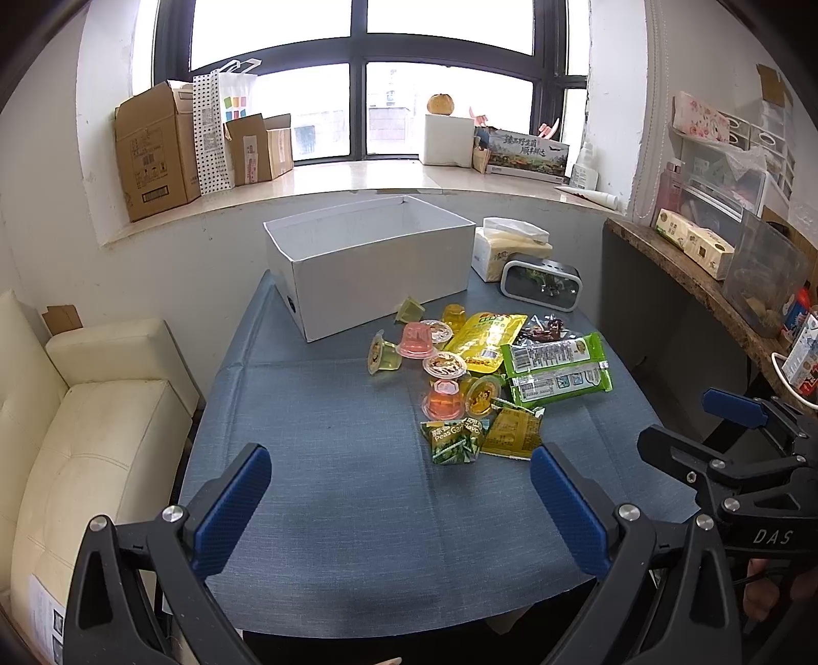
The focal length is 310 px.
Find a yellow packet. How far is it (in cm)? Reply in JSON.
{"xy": [486, 335], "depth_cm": 37.7}
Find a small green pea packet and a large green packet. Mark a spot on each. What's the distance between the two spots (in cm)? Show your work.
Small green pea packet: pixel (453, 441), depth ≈ 27.3 cm
Large green packet: pixel (556, 367), depth ≈ 33.5 cm
Difference in the image plane ≈ 14.7 cm
Depth difference = 33.5 - 27.3 = 6.2 cm
Distance = √(difference in the image plane² + depth difference²) = √(14.7² + 6.2²) = 16.0 cm
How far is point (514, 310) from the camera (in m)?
0.480
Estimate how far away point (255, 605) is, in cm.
17.1
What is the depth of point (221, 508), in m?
0.071
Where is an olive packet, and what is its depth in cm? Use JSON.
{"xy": [513, 434], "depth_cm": 28.6}
